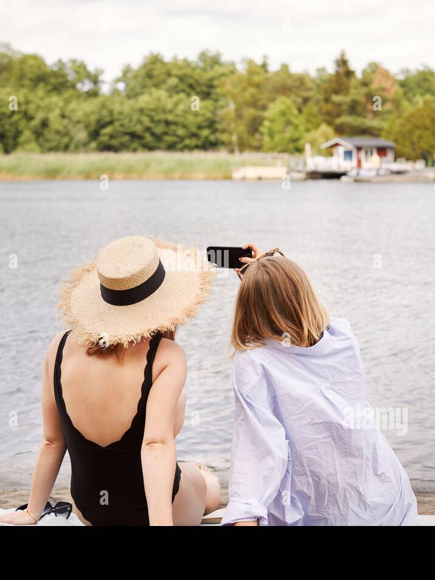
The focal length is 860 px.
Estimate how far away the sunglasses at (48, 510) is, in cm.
314.6
